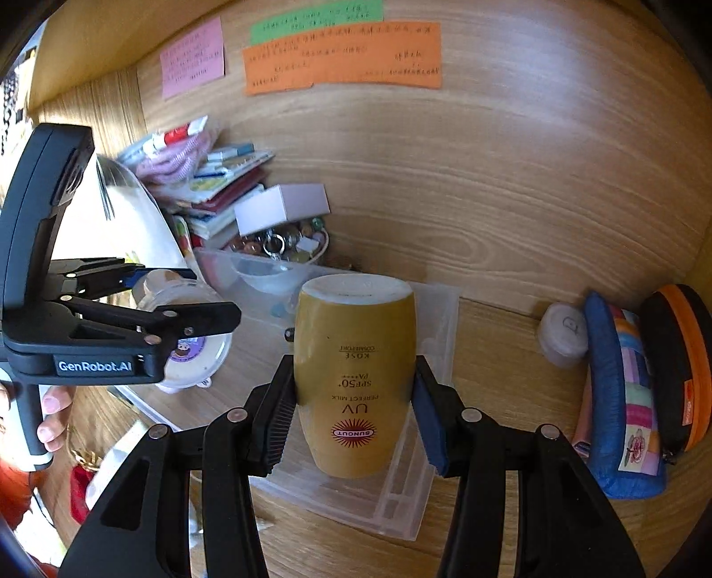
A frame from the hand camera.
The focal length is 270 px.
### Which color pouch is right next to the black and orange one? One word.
Blue

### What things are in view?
A yellow bottle, a clear plastic tray, two pouches, small round containers, sticky notes, a pile of small items and black grippers are in view.

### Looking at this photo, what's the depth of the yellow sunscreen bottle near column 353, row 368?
3.4 in

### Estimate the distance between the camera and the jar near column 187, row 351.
5.5 in

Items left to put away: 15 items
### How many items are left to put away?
There are 15 items left to put away.

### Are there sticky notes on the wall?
Yes, there are.

